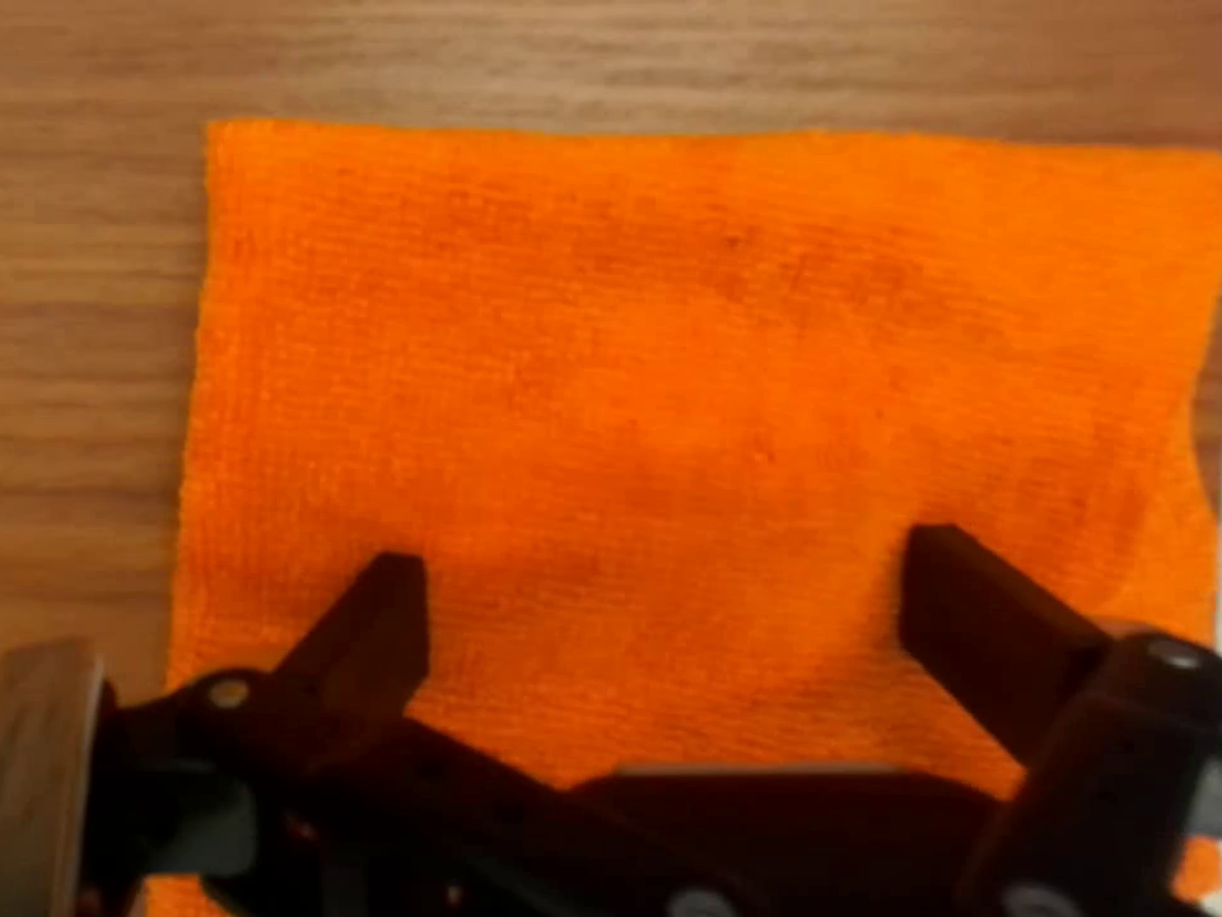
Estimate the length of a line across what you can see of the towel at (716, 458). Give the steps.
Physical size ≈ 17.0 cm
Endpoints: (185, 444), (1204, 472)
Apparent size = √((1204 - 185)² + (472 - 444)²) = 1019 px
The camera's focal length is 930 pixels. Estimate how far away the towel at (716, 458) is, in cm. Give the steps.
Depth = focal length · physical size / apparent size = 930 · 17.0 / 1019 = 15.5 cm
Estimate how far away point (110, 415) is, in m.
0.149
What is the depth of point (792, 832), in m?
0.090
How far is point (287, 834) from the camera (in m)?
0.107
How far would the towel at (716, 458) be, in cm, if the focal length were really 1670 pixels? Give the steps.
Depth = focal length · physical size / apparent size = 1670 · 17.0 / 1019 = 27.9 cm
